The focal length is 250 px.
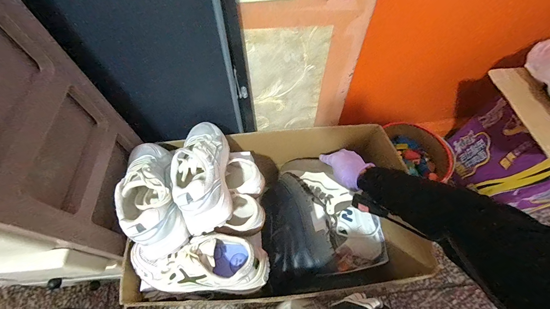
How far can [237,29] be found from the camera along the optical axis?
0.411 metres

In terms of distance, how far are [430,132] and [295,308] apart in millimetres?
622

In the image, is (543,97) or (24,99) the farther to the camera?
(543,97)

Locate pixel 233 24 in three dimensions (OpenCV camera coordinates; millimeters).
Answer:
(-67, -212, 401)

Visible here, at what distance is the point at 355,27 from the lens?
44.1cm

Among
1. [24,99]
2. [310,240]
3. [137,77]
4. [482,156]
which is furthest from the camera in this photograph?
[482,156]

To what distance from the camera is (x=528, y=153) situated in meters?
0.601

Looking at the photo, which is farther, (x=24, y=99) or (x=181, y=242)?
(x=181, y=242)

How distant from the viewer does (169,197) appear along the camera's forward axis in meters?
0.408

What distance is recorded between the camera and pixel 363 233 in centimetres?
66.5

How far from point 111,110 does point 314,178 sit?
497 millimetres

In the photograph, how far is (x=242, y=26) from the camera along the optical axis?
42.0 cm

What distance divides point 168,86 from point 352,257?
616mm

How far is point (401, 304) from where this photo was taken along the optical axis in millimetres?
678

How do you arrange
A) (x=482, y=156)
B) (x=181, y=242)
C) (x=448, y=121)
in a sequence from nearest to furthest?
(x=181, y=242), (x=482, y=156), (x=448, y=121)

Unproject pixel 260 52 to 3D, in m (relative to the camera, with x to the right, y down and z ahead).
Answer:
(-0.027, -0.192, 0.465)

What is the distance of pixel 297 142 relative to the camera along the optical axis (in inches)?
28.56

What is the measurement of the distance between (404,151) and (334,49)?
439 mm

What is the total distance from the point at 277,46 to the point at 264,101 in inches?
5.43

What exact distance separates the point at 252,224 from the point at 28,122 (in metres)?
0.372

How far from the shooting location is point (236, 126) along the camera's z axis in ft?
1.947

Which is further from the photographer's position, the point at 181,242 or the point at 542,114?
the point at 542,114

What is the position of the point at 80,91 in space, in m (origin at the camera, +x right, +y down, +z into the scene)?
(-0.326, -0.106, 0.414)
